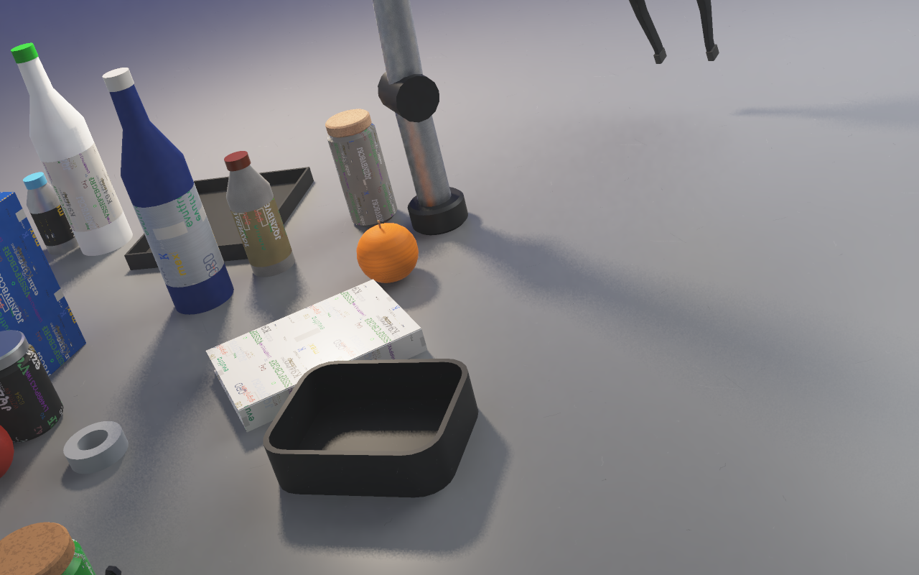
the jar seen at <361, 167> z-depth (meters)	1.35
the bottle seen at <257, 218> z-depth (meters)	1.29
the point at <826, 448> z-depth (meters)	0.85
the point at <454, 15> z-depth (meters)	2.18
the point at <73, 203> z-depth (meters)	1.47
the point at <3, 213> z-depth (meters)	1.17
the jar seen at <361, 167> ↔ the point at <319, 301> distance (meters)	0.20
